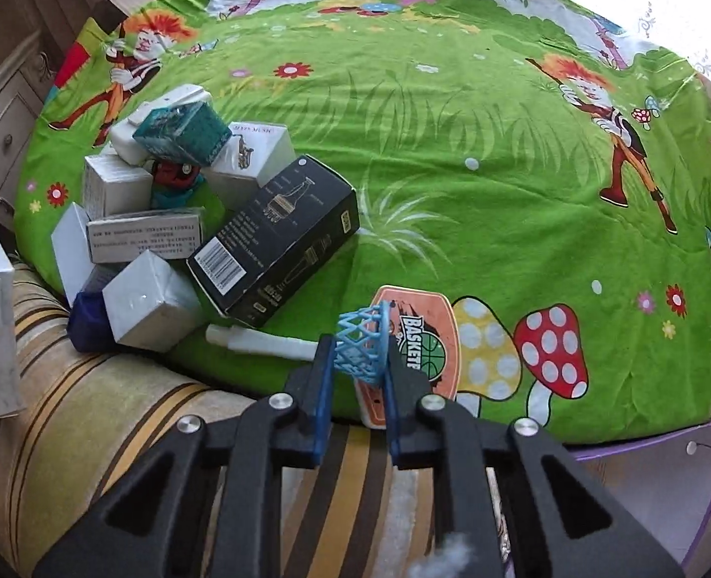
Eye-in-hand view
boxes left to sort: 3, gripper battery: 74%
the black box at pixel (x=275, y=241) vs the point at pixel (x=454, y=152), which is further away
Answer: The point at pixel (x=454, y=152)
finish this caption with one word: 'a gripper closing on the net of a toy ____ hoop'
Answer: basketball
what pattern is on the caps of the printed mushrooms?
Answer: the mushroom caps are covered in white polka dots.
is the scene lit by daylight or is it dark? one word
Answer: daylight
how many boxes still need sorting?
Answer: 3 boxes
